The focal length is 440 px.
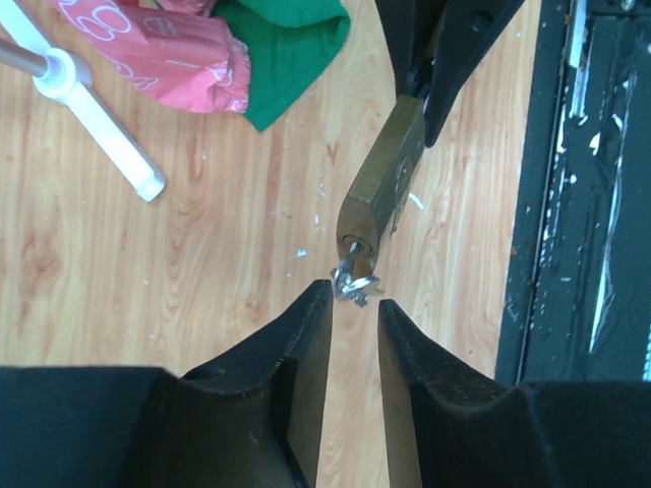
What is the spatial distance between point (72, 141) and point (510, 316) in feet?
1.80

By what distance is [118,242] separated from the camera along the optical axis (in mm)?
536

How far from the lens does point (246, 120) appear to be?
1.653 feet

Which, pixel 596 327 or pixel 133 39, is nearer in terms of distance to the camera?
pixel 133 39

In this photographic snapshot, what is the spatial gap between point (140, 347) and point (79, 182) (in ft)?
0.70

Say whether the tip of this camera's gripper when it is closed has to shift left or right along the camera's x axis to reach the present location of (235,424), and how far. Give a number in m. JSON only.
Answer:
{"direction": "left", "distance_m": 0.017}

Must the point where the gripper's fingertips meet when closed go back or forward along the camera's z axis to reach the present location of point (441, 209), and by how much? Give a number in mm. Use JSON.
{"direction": "forward", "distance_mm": 318}

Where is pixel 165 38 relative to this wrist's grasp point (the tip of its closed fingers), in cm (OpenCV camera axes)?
(-13.1, -18.0, 19.8)

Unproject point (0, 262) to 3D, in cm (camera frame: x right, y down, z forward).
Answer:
(-40.6, 2.4, 56.6)

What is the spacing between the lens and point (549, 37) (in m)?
0.45

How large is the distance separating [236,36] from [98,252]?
302mm

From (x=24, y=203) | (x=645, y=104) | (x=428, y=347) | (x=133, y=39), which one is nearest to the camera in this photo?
(x=428, y=347)

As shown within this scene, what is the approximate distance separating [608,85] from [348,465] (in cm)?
49.3

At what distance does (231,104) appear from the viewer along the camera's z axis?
0.48 meters

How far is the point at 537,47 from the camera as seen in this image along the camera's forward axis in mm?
449

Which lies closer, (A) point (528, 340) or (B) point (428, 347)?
(B) point (428, 347)

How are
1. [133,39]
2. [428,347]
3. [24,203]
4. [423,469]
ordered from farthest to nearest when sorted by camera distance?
[24,203], [133,39], [428,347], [423,469]

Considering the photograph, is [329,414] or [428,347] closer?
[428,347]

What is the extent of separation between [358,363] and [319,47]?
351 millimetres

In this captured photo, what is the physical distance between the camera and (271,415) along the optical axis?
64 millimetres

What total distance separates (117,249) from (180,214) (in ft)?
0.30

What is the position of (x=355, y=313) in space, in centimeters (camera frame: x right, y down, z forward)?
(3.4, 7.7, 48.5)

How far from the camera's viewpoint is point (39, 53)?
0.53 meters

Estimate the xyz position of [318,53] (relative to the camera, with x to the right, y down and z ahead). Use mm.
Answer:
(-7, -209, 483)

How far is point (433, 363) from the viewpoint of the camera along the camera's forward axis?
0.283 feet

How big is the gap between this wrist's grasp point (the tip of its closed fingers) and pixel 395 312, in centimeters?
3.0

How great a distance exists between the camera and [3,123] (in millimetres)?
561
